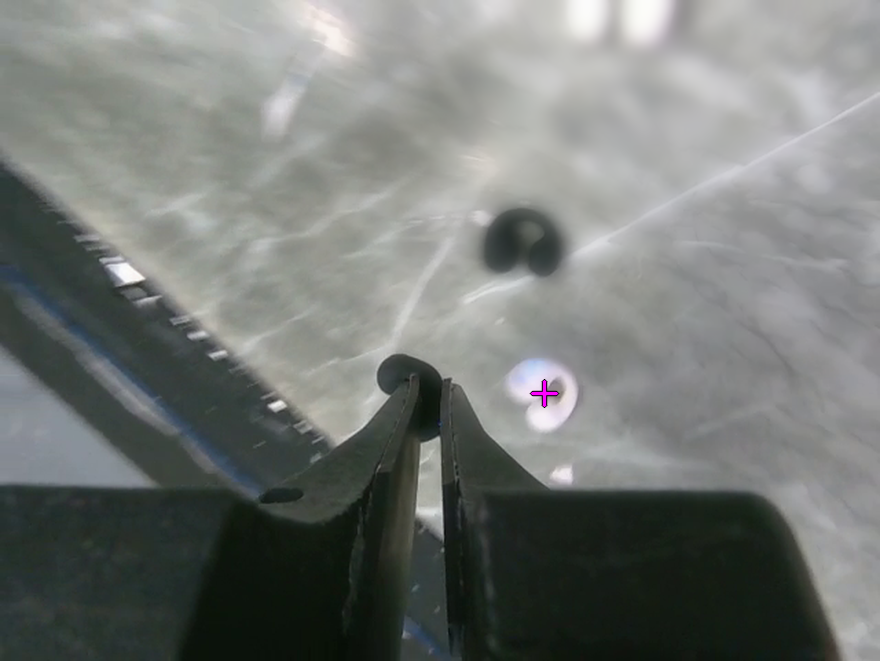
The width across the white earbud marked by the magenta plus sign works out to 2.0 centimeters.
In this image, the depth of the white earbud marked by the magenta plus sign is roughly 20.0 centimeters.
